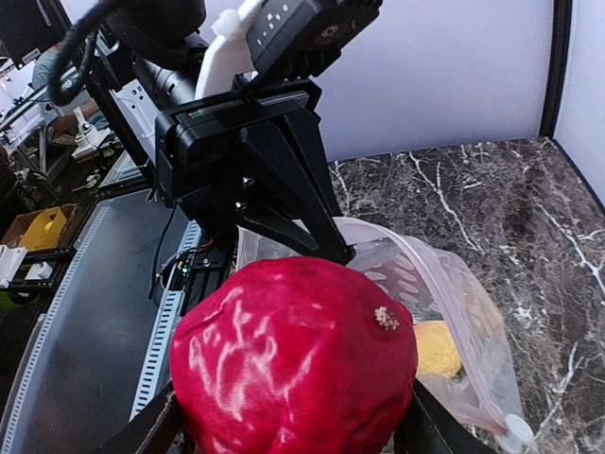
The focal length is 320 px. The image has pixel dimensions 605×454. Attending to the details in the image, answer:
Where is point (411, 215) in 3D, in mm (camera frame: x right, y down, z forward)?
(203, -22, 533)

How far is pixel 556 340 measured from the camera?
318 mm

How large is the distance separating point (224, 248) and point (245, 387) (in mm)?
541

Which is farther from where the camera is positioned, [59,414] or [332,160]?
[332,160]

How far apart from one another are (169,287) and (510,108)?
0.811 m

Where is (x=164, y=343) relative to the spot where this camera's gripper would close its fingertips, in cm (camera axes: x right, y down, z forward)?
(-21.6, 14.1, 39.4)

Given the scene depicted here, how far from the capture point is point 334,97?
624mm

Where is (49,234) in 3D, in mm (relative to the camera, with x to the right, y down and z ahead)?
(-990, 26, 1058)

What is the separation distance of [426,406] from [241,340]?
5.1 cm

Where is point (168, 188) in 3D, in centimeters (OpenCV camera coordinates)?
(-6.4, -2.0, 15.8)

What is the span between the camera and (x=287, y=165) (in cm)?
14.7

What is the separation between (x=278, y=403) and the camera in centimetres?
5.9

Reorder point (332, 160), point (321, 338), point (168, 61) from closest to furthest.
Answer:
point (321, 338), point (168, 61), point (332, 160)

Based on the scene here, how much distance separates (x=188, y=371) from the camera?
0.231ft

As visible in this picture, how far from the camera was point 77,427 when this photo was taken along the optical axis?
40.6cm

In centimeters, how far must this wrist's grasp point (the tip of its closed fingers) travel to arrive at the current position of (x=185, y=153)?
10.3

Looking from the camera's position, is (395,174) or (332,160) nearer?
(395,174)

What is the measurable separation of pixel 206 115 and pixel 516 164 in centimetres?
63.5

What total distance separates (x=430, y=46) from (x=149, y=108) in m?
0.516

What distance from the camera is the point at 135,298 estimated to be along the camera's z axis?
22.60 inches

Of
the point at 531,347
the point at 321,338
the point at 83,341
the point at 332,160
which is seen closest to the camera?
the point at 321,338

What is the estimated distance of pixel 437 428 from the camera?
2.39 inches

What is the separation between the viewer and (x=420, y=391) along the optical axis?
0.078 meters

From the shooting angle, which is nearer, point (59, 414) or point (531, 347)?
point (531, 347)

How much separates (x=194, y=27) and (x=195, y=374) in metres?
0.181

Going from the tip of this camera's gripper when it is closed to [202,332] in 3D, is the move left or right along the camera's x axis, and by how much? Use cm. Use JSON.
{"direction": "left", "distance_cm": 2.2}

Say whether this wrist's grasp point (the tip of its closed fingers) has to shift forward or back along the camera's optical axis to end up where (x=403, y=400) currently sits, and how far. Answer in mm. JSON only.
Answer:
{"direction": "back", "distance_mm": 24}
